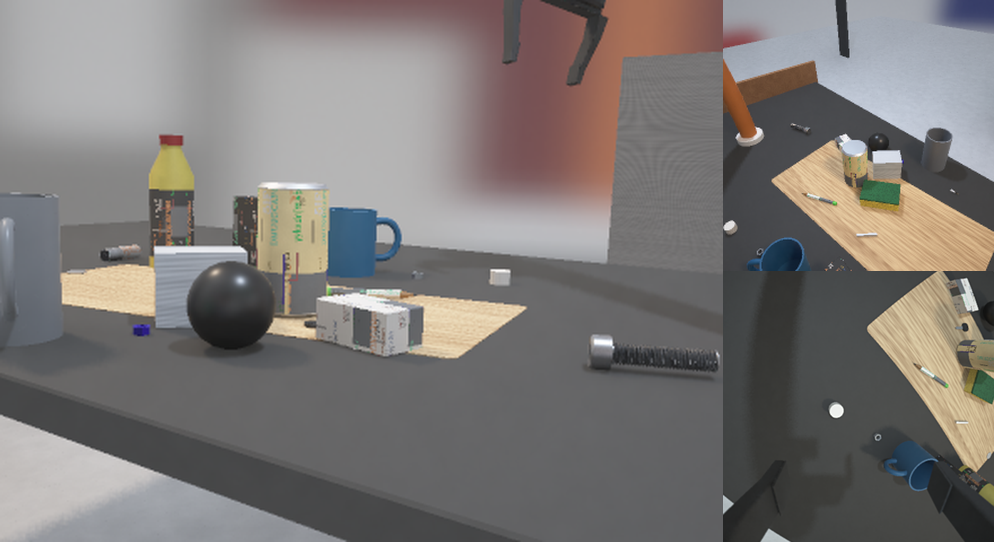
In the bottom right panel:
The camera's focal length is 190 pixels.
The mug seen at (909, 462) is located 27.7 cm from the end effector's fingertips.
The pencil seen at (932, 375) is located 33.6 cm from the end effector's fingertips.
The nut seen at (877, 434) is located 28.4 cm from the end effector's fingertips.
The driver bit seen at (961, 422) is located 42.6 cm from the end effector's fingertips.
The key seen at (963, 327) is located 43.3 cm from the end effector's fingertips.
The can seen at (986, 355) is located 35.0 cm from the end effector's fingertips.
